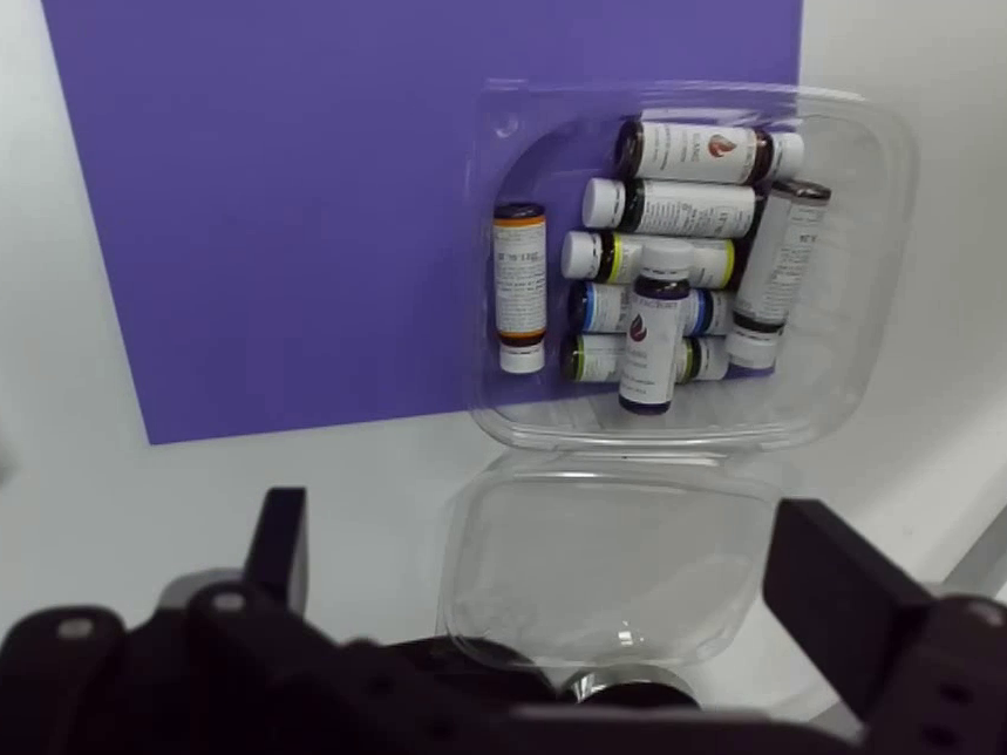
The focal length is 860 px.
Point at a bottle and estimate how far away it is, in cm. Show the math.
Location: (666, 150)
Endpoints: (615, 149), (803, 155)
Size in pixels = √((803 − 615)² + (155 − 149)²) = 188 px
Physical size ≈ 8.1 cm
Depth = focal length × physical size ÷ size in pixels = 860 × 8.1 ÷ 188 = 37.1 cm
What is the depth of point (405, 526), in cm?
48.5
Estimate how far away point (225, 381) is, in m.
0.44
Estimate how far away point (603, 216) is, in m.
0.38
